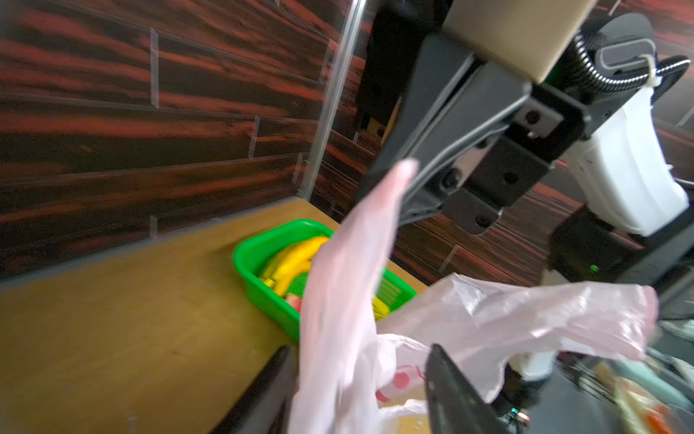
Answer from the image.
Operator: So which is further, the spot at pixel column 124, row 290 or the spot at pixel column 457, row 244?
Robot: Looks like the spot at pixel column 457, row 244.
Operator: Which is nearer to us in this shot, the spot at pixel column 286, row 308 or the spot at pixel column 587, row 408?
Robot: Closer: the spot at pixel column 286, row 308
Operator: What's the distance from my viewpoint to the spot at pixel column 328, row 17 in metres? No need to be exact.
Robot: That's 0.66 m.
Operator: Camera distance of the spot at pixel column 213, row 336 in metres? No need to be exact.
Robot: Its depth is about 0.42 m.
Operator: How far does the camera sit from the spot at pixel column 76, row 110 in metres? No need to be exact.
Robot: The camera is 0.35 m from the spot at pixel column 76, row 110.
